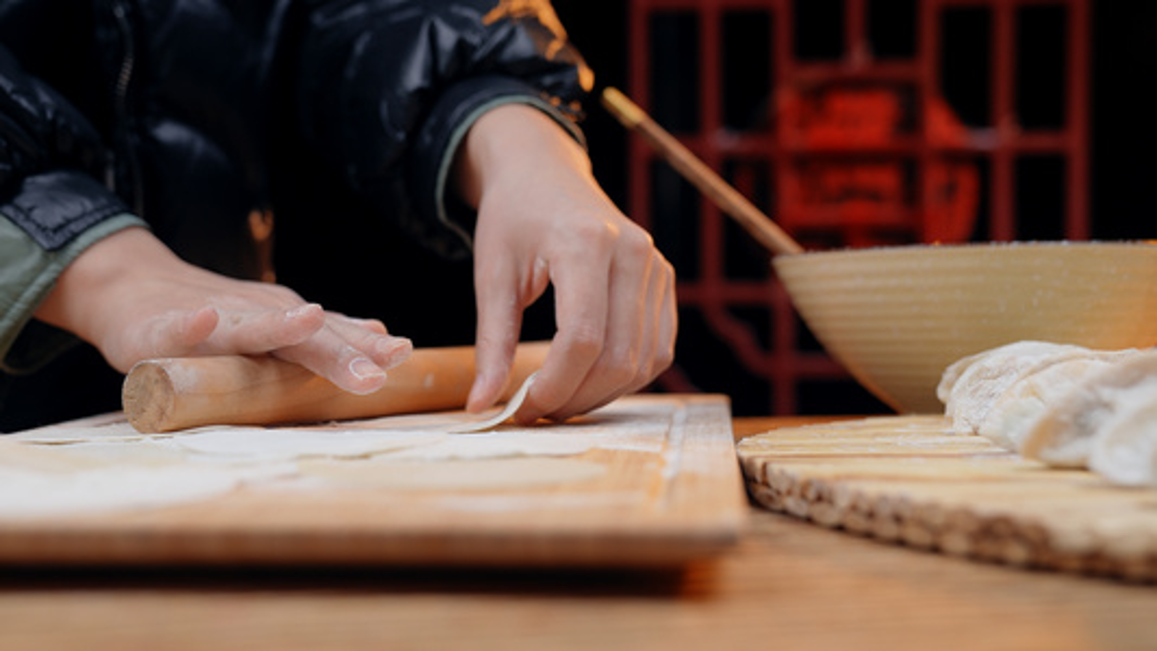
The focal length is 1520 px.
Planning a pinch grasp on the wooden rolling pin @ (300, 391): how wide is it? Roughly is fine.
3 centimetres.
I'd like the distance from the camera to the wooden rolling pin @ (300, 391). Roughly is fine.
74 centimetres.
